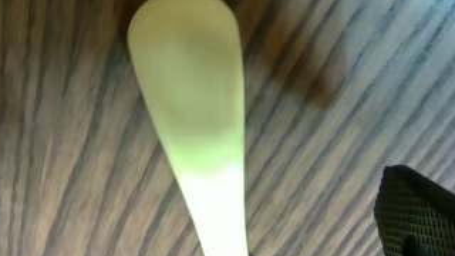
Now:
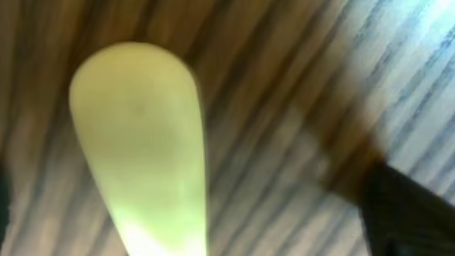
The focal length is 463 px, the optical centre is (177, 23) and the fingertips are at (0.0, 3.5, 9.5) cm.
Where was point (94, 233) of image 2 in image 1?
[144, 164]
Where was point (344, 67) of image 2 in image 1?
[365, 5]
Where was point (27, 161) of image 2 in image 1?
[86, 99]
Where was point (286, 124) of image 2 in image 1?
[313, 58]
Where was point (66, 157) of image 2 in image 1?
[119, 95]
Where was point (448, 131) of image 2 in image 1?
out of view
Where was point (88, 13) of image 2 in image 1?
out of view
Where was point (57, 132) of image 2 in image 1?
[112, 72]
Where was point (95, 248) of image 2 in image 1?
[145, 177]
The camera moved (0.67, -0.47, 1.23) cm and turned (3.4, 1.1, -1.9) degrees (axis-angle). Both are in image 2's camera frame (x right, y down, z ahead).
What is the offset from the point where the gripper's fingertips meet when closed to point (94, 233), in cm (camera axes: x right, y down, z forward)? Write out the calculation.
Match in image 1: (144, 164)
Lens distortion: small
With the camera's turn undone = (144, 164) rotated by (-3.4, -1.1, 1.9) degrees = (129, 194)
Parallax in y = 194 - 233 = -39 px
Pixels from centre = 194 - 23 = 171 px
Depth = (focal length · move down - pixels from centre · move ahead) / parallax = (463 · (-0.47) - 171 · 1.23) / (-39) = (-217.61 - 210.33) / (-39) = -427.94 / (-39) = 11.0 cm
Right of the camera = (x - centre x) · depth / focal length = (94 - 177) · 11.0 / 463 = -2.0 cm
Down from the camera = (y - centre y) · depth / focal length = (233 - 23) · 11.0 / 463 = 5.0 cm
From the fingertips = (right, down, depth) - fingertips = (-2.0, 5.0, 11.0) - (0.0, 3.5, 9.5) = (-2.0, 1.5, 1.5) cm
Would closing now pinch that exact spot? no
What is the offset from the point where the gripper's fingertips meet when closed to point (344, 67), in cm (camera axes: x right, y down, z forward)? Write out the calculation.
Match in image 1: (365, 5)
Lens distortion: small
With the camera's turn undone = (365, 5) rotated by (-3.4, -1.1, 1.9) degrees = (355, 39)
Parallax in y = 39 - 67 = -28 px
Pixels from centre = 39 - 23 = 16 px
Depth = (focal length · move down - pixels from centre · move ahead) / parallax = (463 · (-0.47) - 16 · 1.23) / (-28) = (-217.61 - 19.68) / (-28) = -237.29 / (-28) = 8.5 cm
Right of the camera = (x - centre x) · depth / focal length = (344 - 177) · 8.5 / 463 = 3.1 cm
Down from the camera = (y - centre y) · depth / focal length = (67 - 23) · 8.5 / 463 = 0.8 cm
From the fingertips = (right, down, depth) - fingertips = (3.1, 0.8, 8.5) - (0.0, 3.5, 9.5) = (3.1, -2.7, -1.0) cm
Would closing now pinch that exact spot? no
